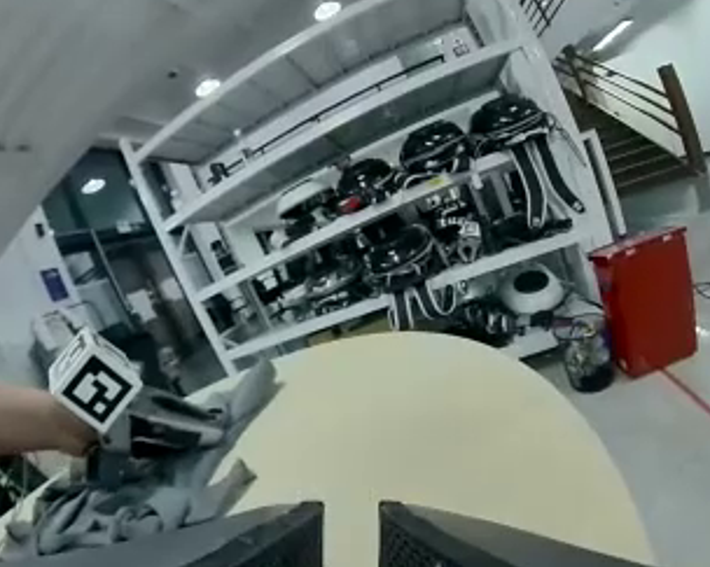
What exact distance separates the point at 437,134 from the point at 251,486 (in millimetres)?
1474

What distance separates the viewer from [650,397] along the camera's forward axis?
40.78 inches

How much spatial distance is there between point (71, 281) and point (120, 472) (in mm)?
5091

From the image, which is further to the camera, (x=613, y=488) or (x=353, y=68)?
(x=353, y=68)

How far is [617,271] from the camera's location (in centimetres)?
109.6

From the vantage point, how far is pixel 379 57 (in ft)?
6.088

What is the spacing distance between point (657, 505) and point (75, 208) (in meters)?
6.840

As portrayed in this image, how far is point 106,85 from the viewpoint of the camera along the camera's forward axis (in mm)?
2087

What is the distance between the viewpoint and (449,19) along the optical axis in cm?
169.2

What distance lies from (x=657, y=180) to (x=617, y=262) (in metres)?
3.259

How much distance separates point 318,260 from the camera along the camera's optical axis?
73.26 inches

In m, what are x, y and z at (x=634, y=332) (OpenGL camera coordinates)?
(1.055, -0.152, -1.126)

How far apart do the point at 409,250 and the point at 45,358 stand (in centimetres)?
419.9

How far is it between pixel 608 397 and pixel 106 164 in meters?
7.595

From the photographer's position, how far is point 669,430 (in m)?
0.861

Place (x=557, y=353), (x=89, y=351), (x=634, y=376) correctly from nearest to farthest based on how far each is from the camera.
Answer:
(x=89, y=351)
(x=634, y=376)
(x=557, y=353)

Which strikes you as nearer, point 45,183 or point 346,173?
point 346,173

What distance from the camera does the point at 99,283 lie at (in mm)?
4670

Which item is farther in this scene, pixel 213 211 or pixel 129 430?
pixel 213 211

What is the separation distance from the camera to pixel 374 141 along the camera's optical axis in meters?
1.967

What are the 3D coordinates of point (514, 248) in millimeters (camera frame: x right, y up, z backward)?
(672, 159, -1430)

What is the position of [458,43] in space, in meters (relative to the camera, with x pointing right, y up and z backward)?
(0.445, 1.059, -1.398)

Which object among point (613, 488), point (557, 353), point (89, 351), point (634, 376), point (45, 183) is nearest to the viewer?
point (613, 488)
